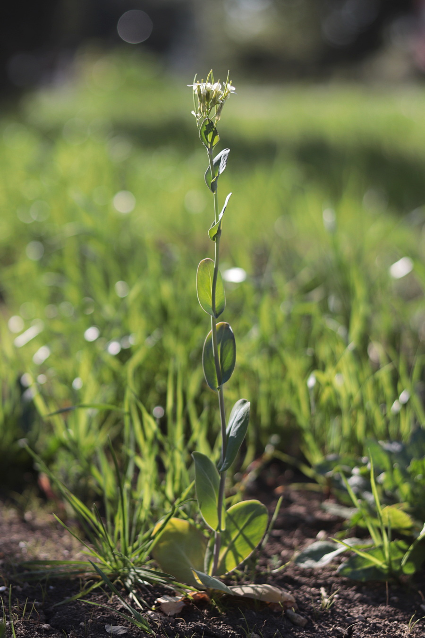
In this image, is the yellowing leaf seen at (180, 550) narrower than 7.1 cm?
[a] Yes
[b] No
a
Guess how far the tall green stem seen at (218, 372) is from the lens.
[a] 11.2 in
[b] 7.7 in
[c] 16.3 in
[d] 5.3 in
c
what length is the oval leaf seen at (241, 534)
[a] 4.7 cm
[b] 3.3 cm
a
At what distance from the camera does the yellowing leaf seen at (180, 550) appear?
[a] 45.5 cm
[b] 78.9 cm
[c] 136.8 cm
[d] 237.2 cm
a
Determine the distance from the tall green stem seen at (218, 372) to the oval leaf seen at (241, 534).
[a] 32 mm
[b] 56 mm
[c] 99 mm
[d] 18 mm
c
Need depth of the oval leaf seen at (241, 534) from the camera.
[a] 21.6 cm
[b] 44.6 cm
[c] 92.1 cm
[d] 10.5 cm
b
